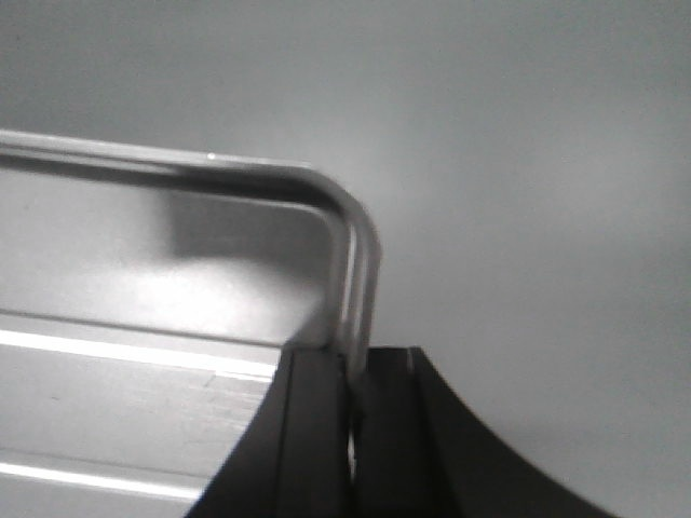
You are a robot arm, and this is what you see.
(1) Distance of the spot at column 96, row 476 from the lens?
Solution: About 15.6cm.
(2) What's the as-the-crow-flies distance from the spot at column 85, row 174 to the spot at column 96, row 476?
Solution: They're about 8.9cm apart.
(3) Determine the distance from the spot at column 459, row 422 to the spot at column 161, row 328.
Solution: About 8.7cm, straight-line.
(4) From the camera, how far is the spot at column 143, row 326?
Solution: Depth: 14.2cm.
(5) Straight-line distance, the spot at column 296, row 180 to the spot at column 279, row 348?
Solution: Around 4.4cm.
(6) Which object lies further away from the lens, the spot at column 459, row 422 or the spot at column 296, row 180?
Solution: The more distant is the spot at column 296, row 180.
